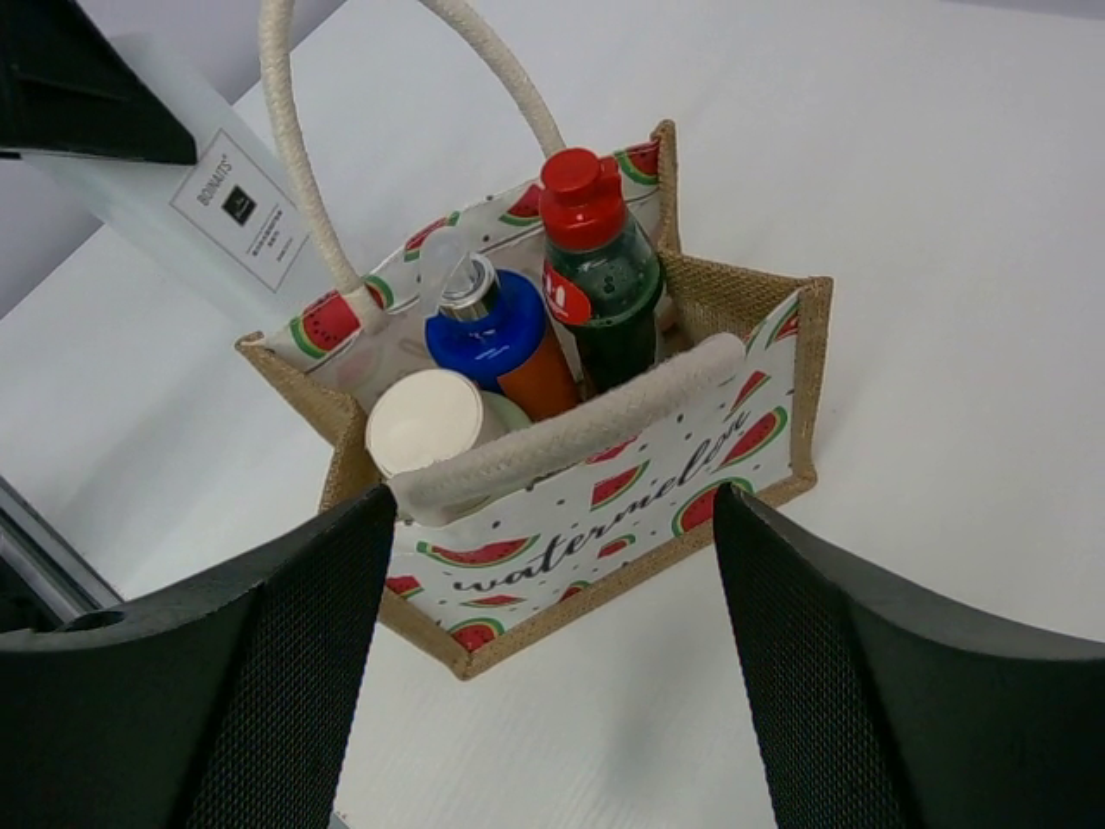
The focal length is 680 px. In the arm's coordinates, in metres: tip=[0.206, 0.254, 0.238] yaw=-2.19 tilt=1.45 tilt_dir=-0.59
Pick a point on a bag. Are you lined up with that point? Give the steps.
Bag: at (612, 482)
Where the gripper would land if lowered vertically: (671, 684)
Gap right in the picture ≈ -0.004 m
Gap up in the picture ≈ 0.052 m
Picture right, in the arm's axes = (cos(yaw), sin(yaw)) = (cos(-2.19), sin(-2.19)) = (-0.580, -0.814)
Picture up, in the arm's axes = (-sin(yaw), cos(yaw)) = (0.814, -0.580)
Move = gap right · picture right + gap up · picture up = -0.004 · (-0.580, -0.814) + 0.052 · (0.814, -0.580) = (0.045, -0.027) m
Target = tip + move = (0.206, 0.254) + (0.045, -0.027) = (0.251, 0.227) m
Distance to move = √(0.045² + (-0.027)²) = 0.052 m
Lined up (within 0.02 m)? 0.052 ≥ 0.02, so no
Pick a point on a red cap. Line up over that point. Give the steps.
Red cap: at (580, 199)
Where the gripper would land if lowered vertically: (671, 684)
Gap right in the picture ≈ 0.003 m
Gap up in the picture ≈ 0.123 m
Picture right, in the arm's axes = (cos(yaw), sin(yaw)) = (cos(-2.19), sin(-2.19)) = (-0.580, -0.814)
Picture up, in the arm's axes = (-sin(yaw), cos(yaw)) = (0.814, -0.580)
Move = gap right · picture right + gap up · picture up = 0.003 · (-0.580, -0.814) + 0.123 · (0.814, -0.580) = (0.098, -0.074) m
Target = tip + move = (0.206, 0.254) + (0.098, -0.074) = (0.304, 0.180) m
Distance to move = √(0.098² + (-0.074)²) = 0.123 m
Already lined up (within 0.02 m)? 0.123 ≥ 0.02, so no
